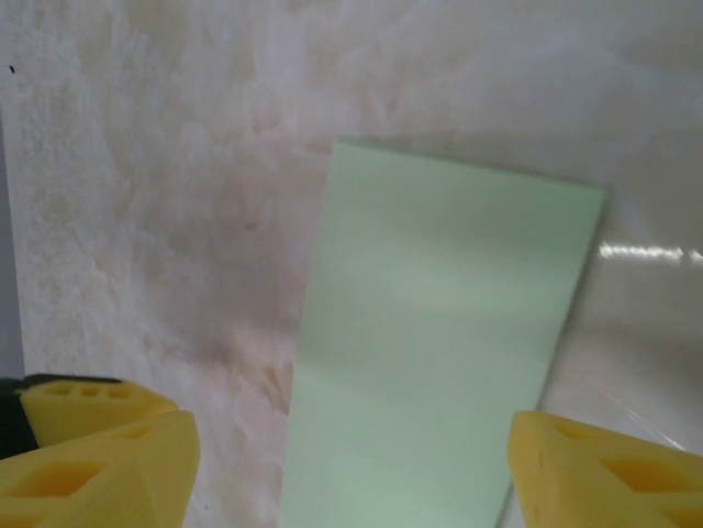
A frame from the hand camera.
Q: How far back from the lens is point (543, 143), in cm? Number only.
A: 11.5
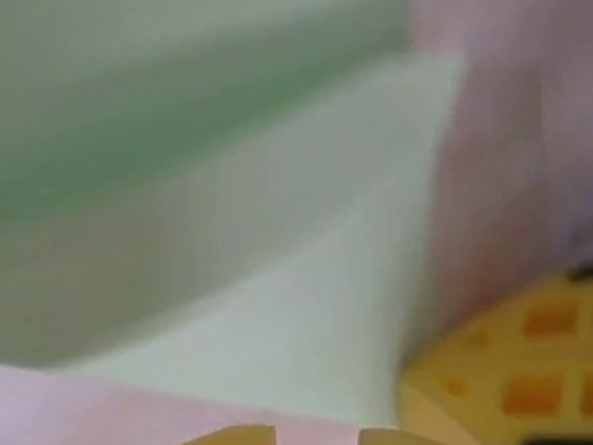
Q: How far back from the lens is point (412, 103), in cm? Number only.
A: 13.6
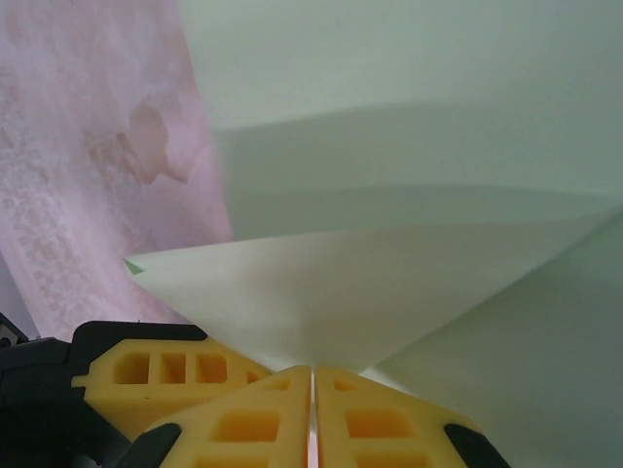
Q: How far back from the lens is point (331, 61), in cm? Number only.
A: 7.3
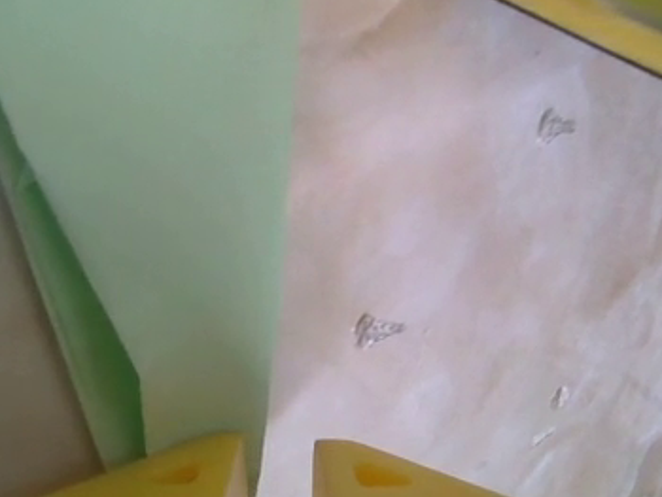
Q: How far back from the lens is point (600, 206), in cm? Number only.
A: 16.4
